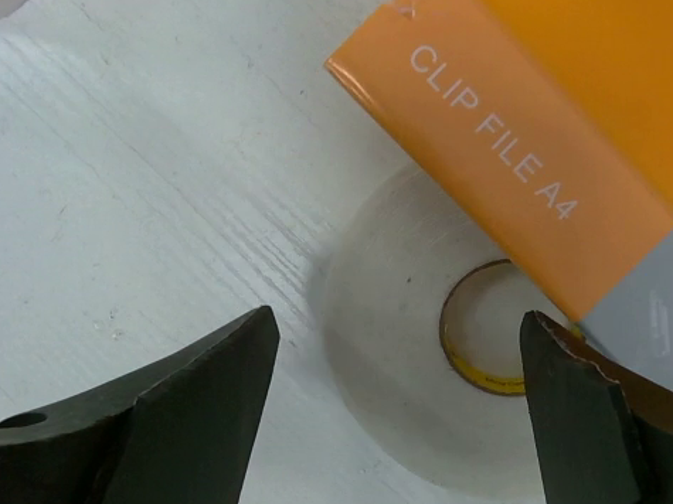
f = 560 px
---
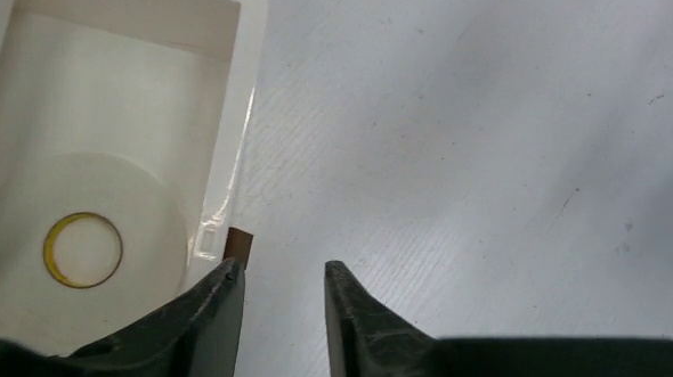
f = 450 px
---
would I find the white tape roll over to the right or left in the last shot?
left
